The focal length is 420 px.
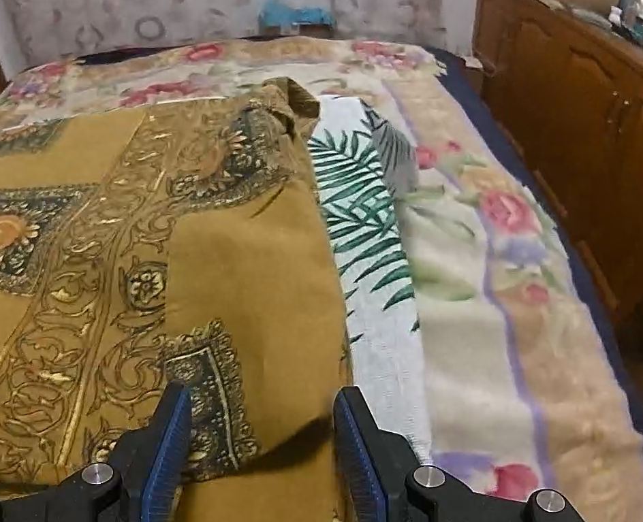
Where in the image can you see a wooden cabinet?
[614, 143]

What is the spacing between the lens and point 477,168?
2.459ft

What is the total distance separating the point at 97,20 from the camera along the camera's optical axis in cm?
159.6

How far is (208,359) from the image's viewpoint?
13.9 centimetres

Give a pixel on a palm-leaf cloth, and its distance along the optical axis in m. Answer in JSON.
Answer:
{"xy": [360, 218], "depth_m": 0.215}

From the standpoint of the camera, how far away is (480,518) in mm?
64

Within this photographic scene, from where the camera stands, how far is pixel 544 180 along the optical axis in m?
1.412

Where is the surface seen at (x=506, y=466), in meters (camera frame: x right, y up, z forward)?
(0.199, -0.205, 0.367)

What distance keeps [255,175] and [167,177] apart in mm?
52

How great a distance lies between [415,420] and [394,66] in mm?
1163

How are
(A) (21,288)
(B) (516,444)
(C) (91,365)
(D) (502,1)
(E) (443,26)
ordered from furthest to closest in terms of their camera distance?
1. (E) (443,26)
2. (D) (502,1)
3. (B) (516,444)
4. (A) (21,288)
5. (C) (91,365)

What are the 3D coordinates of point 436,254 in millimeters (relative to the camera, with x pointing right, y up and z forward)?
(161, 11, 572)

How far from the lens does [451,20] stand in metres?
1.743

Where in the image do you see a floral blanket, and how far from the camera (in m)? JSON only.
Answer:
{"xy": [512, 314], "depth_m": 0.503}

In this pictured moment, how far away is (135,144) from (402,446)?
0.241 meters

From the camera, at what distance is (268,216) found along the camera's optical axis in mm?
184

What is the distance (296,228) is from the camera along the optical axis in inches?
7.06

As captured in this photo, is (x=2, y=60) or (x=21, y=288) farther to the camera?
(x=2, y=60)

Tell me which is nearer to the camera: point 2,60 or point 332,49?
point 332,49

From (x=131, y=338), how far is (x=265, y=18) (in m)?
1.903
